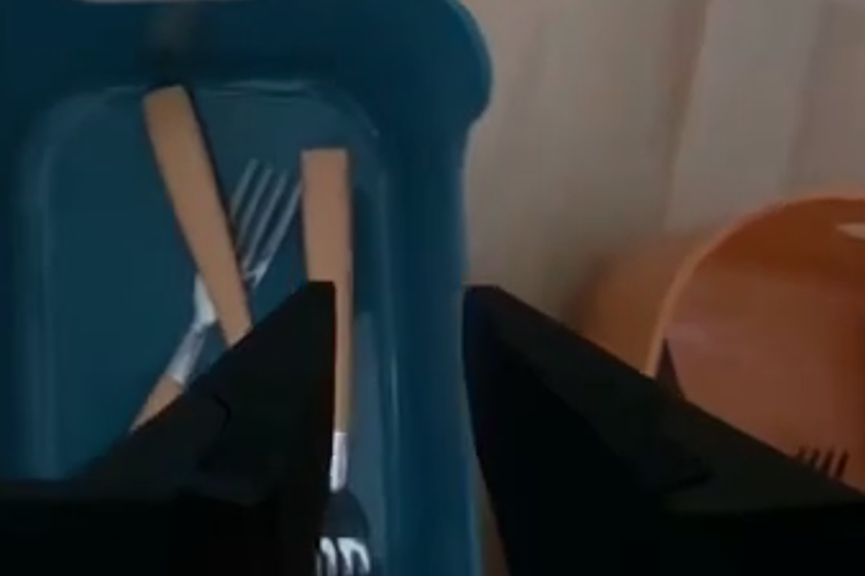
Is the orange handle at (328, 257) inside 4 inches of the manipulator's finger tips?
nope
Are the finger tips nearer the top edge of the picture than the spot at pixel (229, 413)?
Yep.
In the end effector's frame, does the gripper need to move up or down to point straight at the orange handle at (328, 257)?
Move down.
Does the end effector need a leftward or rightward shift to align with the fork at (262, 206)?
Going by the photo, left.
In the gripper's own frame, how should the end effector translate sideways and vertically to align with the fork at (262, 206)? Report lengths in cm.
You'd move 4.1 centimeters to the left and 6.6 centimeters down.
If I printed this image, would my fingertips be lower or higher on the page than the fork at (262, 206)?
In the image, the fingertips appear lower than the fork at (262, 206).
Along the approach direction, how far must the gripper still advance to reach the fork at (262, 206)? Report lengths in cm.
Looks like 21.5 centimeters.
